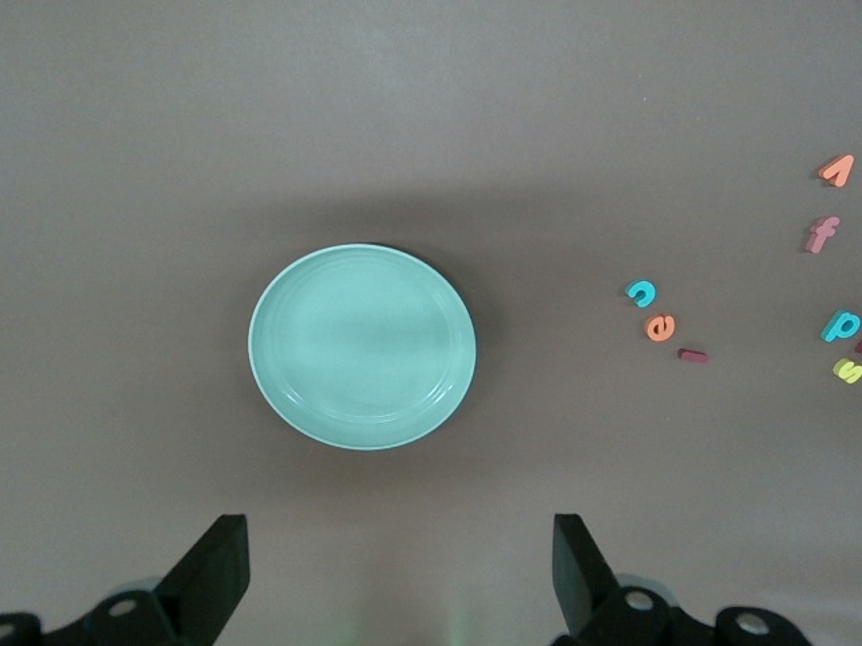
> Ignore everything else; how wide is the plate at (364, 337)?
19.6 centimetres.
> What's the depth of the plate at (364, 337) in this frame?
47.1 centimetres.
